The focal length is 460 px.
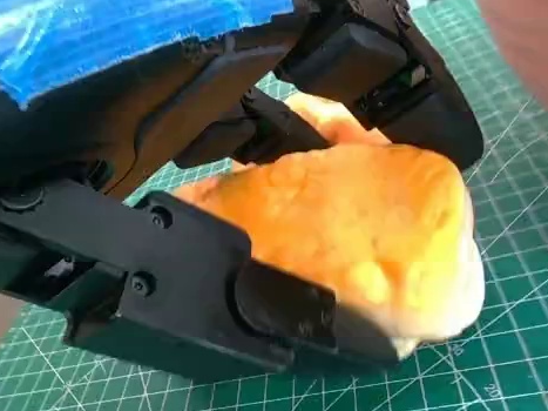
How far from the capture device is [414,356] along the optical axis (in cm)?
12.3

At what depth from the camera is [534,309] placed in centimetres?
12.0

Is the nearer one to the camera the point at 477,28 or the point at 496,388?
the point at 496,388

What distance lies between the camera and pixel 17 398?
17.1 cm

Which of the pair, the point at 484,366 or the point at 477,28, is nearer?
the point at 484,366

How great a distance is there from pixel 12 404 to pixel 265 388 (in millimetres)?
106

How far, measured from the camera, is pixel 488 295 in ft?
0.421

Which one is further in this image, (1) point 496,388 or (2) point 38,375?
(2) point 38,375

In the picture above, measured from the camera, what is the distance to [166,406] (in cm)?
14.3

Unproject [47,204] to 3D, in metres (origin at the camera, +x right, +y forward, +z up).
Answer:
(-0.032, 0.064, 0.000)

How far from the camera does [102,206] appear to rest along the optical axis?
0.070 meters

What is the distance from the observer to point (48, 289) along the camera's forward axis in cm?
6.9

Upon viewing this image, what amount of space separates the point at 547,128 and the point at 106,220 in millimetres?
165

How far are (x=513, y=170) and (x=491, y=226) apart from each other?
2.8 cm

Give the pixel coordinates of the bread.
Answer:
(369,230)

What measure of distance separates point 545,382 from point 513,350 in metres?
0.010

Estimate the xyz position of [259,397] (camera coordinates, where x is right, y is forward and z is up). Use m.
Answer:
(-0.004, 0.132, -0.056)

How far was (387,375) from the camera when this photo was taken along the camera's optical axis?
0.399 feet
